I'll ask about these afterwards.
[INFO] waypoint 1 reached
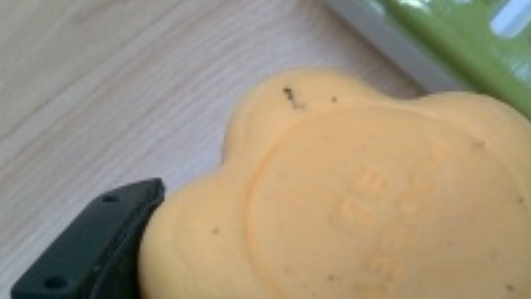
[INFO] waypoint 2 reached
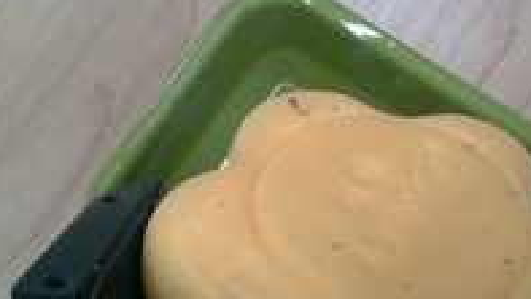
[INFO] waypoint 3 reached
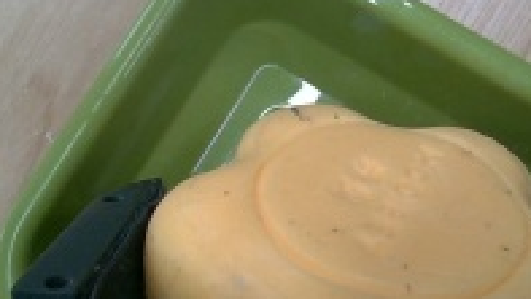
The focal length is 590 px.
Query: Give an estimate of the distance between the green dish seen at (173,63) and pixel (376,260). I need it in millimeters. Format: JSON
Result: {"answer_mm": 67}
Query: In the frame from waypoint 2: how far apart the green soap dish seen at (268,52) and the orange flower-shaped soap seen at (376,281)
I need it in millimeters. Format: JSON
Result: {"answer_mm": 109}
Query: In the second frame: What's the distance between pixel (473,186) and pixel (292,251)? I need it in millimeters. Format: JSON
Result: {"answer_mm": 24}
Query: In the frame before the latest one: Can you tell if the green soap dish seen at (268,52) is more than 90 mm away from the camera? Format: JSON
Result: {"answer": true}
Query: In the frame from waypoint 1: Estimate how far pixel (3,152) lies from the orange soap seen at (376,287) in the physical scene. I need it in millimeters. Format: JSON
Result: {"answer_mm": 156}
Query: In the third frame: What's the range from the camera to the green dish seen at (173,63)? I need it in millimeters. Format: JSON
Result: {"answer_mm": 119}
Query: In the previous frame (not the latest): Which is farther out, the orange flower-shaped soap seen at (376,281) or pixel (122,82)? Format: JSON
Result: {"answer": "pixel (122,82)"}
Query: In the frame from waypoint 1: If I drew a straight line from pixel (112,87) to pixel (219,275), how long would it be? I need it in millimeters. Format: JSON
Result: {"answer_mm": 132}
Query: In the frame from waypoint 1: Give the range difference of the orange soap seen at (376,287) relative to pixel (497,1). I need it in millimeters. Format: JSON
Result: {"answer_mm": -110}
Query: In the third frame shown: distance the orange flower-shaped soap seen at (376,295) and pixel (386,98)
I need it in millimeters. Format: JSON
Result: {"answer_mm": 67}
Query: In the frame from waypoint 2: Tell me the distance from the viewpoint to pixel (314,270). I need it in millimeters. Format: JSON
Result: {"answer_mm": 66}
